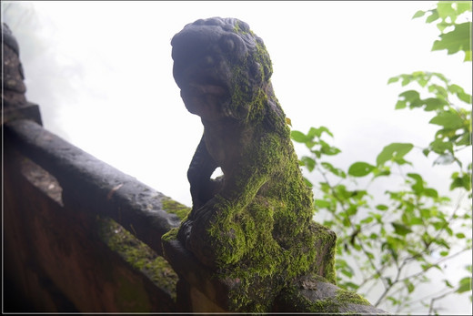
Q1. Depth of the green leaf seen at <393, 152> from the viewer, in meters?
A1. 0.68 meters

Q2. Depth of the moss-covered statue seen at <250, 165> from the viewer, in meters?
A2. 0.52 meters

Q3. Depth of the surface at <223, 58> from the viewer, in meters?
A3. 0.48 meters

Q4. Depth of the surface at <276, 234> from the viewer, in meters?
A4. 0.57 meters

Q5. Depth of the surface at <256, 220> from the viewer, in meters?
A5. 0.54 meters

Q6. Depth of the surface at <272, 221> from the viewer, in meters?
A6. 0.55 meters

